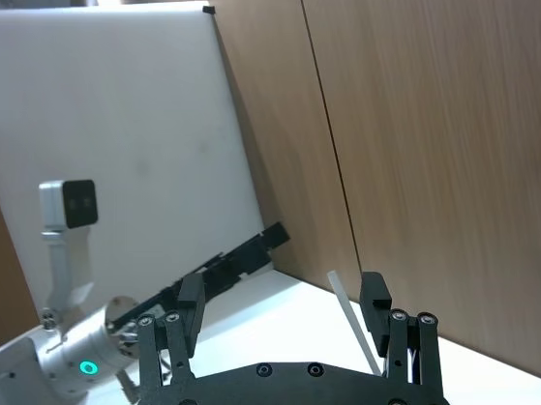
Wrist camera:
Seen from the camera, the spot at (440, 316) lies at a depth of 54.9 cm.
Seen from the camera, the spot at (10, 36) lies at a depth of 71.6 cm.
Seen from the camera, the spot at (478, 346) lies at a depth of 50.4 cm.
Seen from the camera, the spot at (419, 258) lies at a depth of 55.2 cm.
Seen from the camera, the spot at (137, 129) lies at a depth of 83.4 cm.
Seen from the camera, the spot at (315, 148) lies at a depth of 69.8 cm.
